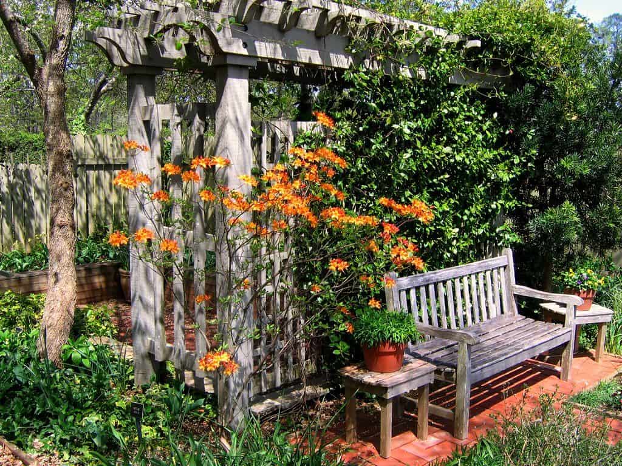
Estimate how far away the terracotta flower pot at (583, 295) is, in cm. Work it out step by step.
Endpoints: (564, 292), (595, 292)
Actual size: about 29.0 cm
Size in the image = 595 - 564 = 31 px
Focal length: about 590 px
Depth = focal length * actual size / size in the image = 590 * 29.0 / 31 = 551.9 cm
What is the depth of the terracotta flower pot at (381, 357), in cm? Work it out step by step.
Endpoints: (363, 357), (404, 357)
Actual size: about 25.4 cm
Size in the image = 404 - 363 = 41 px
Depth = focal length * actual size / size in the image = 590 * 25.4 / 41 = 365.5 cm
